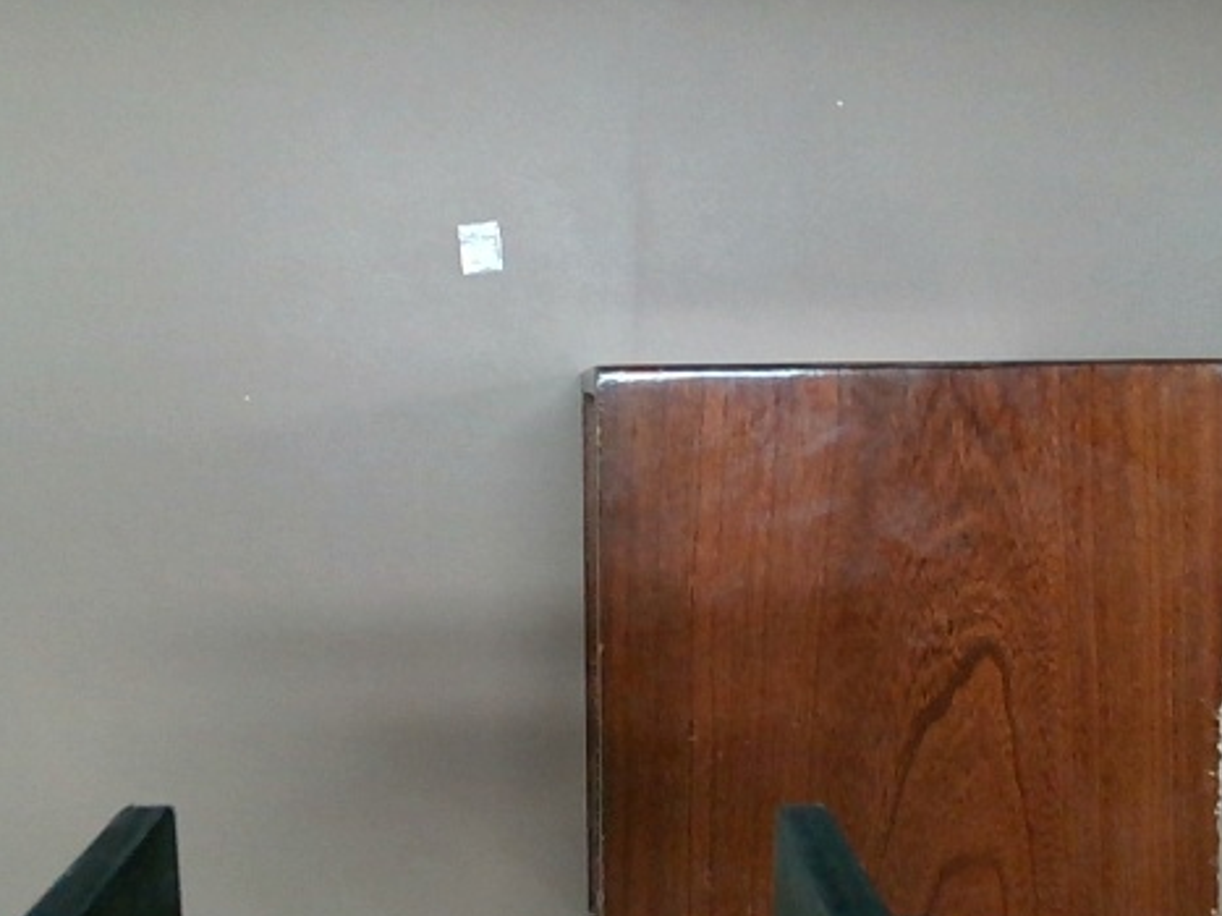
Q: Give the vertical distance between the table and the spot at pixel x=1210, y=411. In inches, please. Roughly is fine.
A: 8
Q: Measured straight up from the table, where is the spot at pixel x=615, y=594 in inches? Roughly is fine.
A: 8
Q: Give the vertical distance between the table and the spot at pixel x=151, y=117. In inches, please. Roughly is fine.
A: 0
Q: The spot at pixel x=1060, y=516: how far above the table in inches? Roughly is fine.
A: 8
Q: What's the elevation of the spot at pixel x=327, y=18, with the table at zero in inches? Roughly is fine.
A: 0
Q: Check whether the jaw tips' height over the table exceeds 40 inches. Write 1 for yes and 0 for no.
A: 0
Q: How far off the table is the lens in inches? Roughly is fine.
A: 24
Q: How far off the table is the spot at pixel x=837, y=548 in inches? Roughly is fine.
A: 8
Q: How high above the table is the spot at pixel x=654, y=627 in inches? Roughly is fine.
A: 8
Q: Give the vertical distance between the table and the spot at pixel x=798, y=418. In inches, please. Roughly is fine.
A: 8
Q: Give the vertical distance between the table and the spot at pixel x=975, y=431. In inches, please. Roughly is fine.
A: 8
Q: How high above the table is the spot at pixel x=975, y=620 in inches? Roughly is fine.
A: 8
